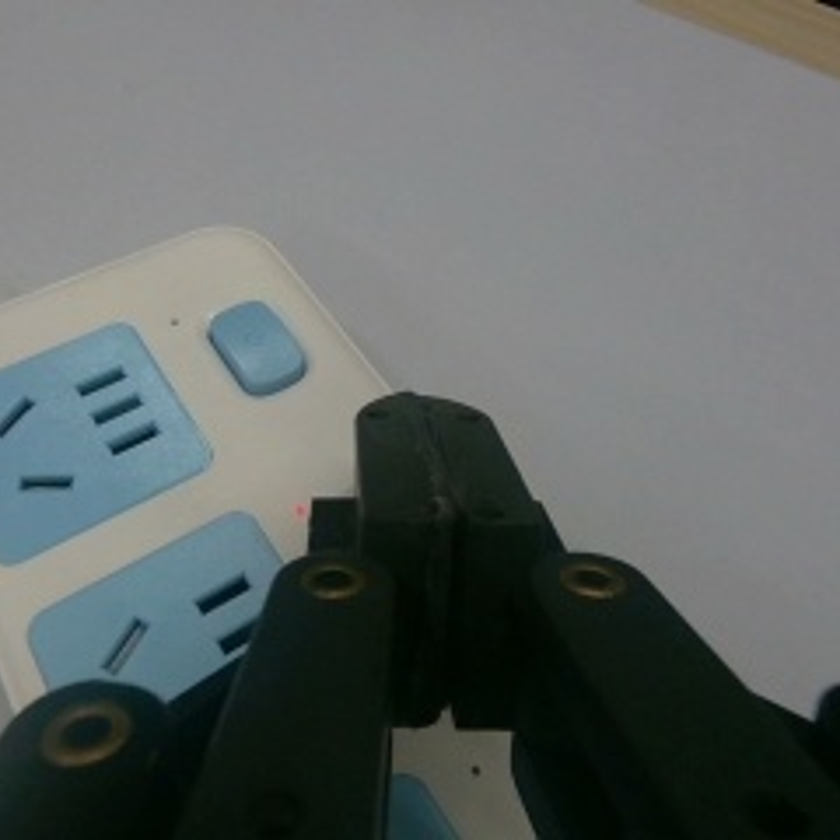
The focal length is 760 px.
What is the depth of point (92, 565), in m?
0.11
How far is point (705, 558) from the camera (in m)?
0.14
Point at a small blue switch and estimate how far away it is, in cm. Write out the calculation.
Location: (253, 344)
Opposite edges: (227, 368), (285, 329)
Size in pixels = sqrt((285 - 227)^2 + (368 - 329)^2) = 70 px
Real size: about 1.2 cm
Distance = focal length * real size / size in pixels = 760 * 1.2 / 70 = 13.0 cm
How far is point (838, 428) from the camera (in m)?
0.16
